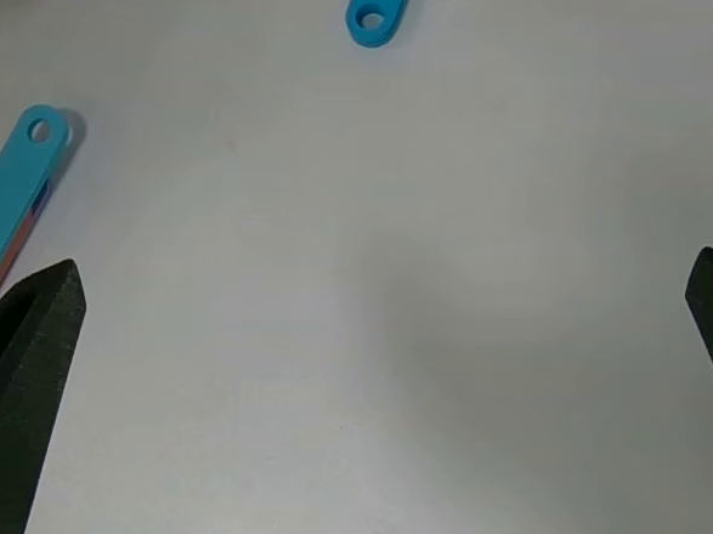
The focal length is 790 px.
Work out how far the spot at [287, 102] is from the camera's viewpoint. Round it.
Answer:
Around 0.29 m.
I'd like to know the distance between the spot at [604, 304] and the spot at [326, 439]. Round it.
Answer:
Roughly 0.10 m in a straight line.
Need depth of the spot at [362, 114] from the camera. Round it.
Answer:
0.28 m or so.
What's the depth to the spot at [326, 439]? Round it.
Answer:
Roughly 0.26 m.
Distance of the spot at [604, 304] from the lens? Round it.
Answer:
0.26 m, roughly.
Looking at this photo, what's the depth of the spot at [464, 75]? Round it.
Answer:
0.28 m, roughly.
Depth of the spot at [106, 432] from the viewer? Round it.
Answer:
Roughly 0.27 m.
How far away does the spot at [266, 493] sit from the point where this was shot? Round it.
Answer:
It's 0.26 m away.
